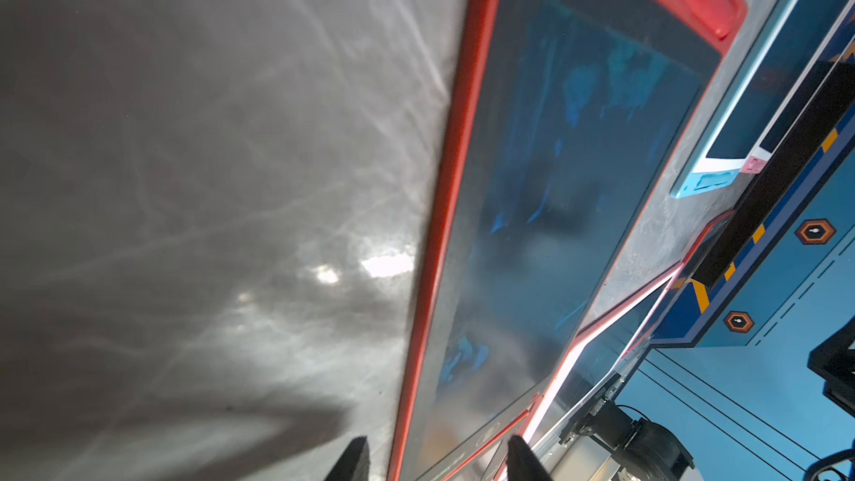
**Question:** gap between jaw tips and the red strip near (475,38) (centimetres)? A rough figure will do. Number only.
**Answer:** 10

